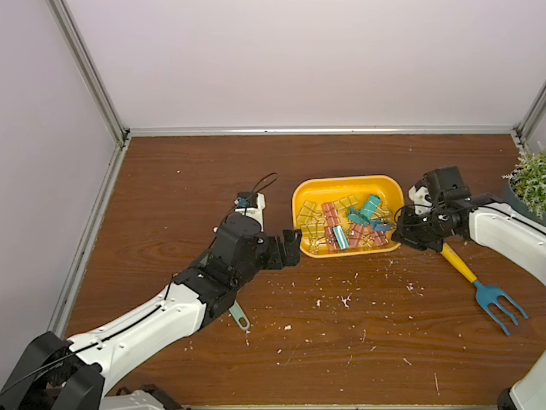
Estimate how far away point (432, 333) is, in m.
0.867
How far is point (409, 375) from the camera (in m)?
0.814
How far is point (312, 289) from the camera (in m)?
0.929
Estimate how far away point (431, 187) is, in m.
0.785
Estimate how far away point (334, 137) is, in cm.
121.7
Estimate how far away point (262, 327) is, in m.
0.877
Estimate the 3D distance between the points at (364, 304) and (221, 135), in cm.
62.5
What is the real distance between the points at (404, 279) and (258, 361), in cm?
35.9
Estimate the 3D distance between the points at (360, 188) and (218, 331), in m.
0.434
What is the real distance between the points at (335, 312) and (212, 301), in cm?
37.0
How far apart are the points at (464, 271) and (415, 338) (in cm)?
18.9
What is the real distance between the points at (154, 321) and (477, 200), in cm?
52.0
